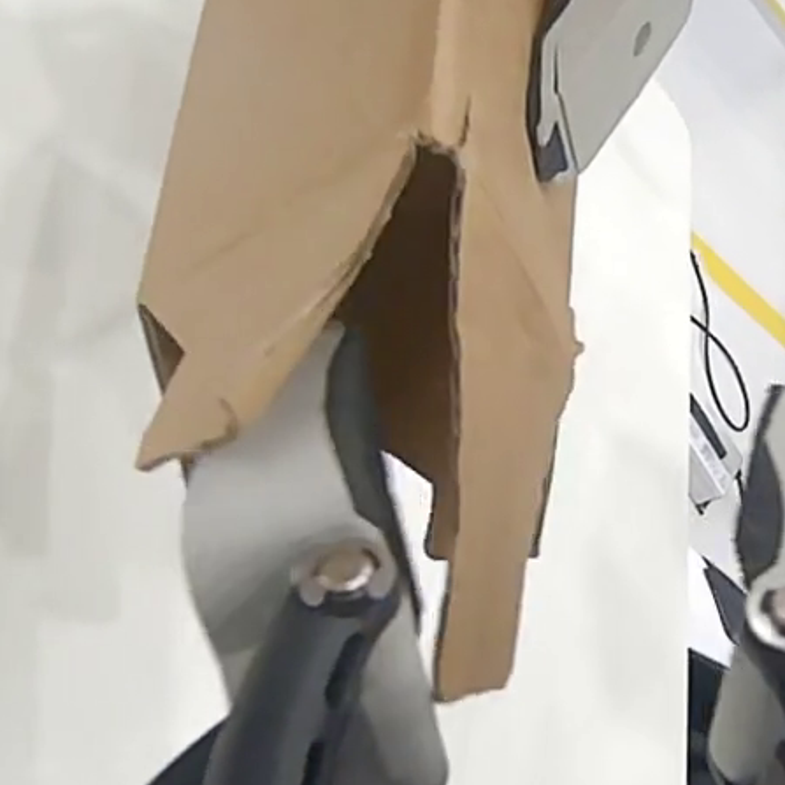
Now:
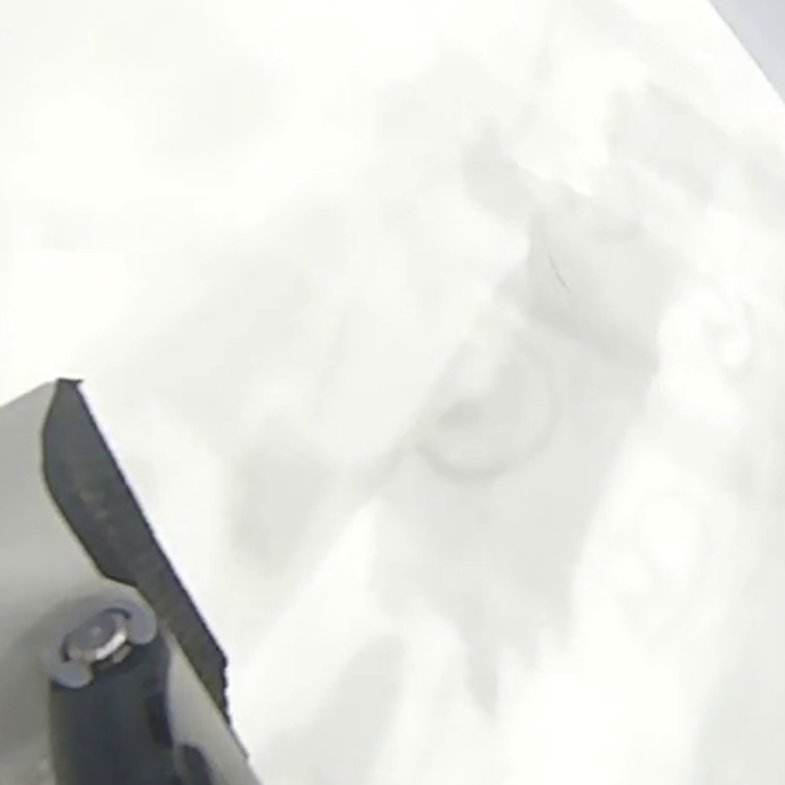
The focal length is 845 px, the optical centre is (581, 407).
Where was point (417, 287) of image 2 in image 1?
[46, 212]
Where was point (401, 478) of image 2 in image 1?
[50, 466]
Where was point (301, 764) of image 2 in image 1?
out of view
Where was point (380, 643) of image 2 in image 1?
[45, 680]
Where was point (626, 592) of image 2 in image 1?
hidden
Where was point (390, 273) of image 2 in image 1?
[2, 198]
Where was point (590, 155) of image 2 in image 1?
hidden
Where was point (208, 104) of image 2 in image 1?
out of view
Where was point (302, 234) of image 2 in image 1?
out of view
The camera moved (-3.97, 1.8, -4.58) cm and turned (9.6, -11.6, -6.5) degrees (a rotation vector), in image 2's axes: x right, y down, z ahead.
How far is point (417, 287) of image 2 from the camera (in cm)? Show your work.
In image 1: (46, 212)
Lens distortion: too large to triangulate
Depth by eye ≈ 33.7 cm
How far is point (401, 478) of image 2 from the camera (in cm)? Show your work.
In image 1: (50, 466)
Lens distortion: too large to triangulate
Depth by eye ≈ 30.0 cm
